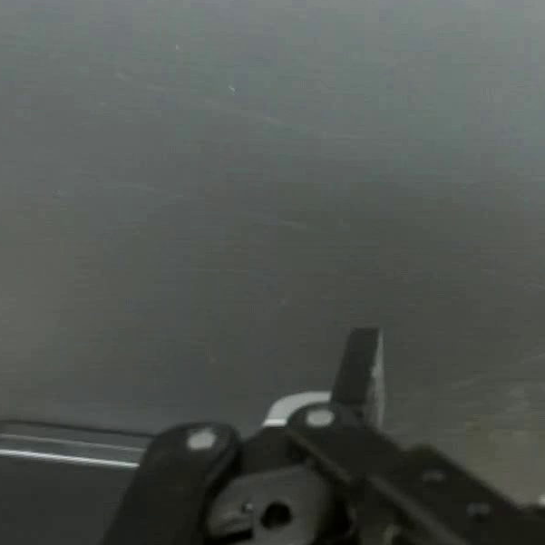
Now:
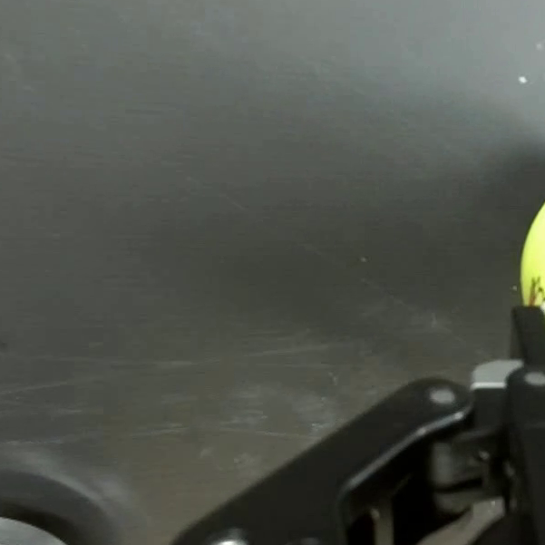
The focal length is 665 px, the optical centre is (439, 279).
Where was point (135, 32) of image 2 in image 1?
[416, 186]
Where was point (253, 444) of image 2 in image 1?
[523, 424]
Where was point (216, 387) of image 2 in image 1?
[493, 391]
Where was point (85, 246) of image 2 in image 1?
[399, 321]
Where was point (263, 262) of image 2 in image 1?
[513, 303]
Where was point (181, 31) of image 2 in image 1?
[444, 177]
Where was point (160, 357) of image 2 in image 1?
[454, 380]
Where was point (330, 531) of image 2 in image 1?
on the gripper
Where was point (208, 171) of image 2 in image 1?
[470, 256]
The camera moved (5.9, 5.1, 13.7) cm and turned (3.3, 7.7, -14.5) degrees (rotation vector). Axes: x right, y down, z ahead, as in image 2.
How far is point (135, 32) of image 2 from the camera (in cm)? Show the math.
In image 1: (416, 186)
Lens distortion: small
With the camera's turn undone = (416, 186) rotated by (-3.3, -7.7, 14.5) degrees = (346, 209)
Parallax in x = 346 - 135 = 211 px
Pixels from centre = 346 - 439 = -93 px
Depth = (focal length × move right - pixels from centre × move ahead) / parallax = (665 × 5.9 - (-93) × 13.7) / 211 = (3923.5 - (-1274.1)) / 211 = 5197.6 / 211 = 24.6 cm
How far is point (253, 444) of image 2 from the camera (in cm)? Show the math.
In image 1: (523, 424)
Lens distortion: small
With the camera's turn undone = (523, 424) rotated by (-3.3, -7.7, 14.5) degrees = (391, 469)
Parallax in x = 391 - 253 = 138 px
Pixels from centre = 391 - 439 = -48 px
Depth = (focal length × move right - pixels from centre × move ahead) / parallax = (665 × 5.9 - (-48) × 13.7) / 138 = (3923.5 - (-657.6)) / 138 = 4581.1 / 138 = 33.2 cm
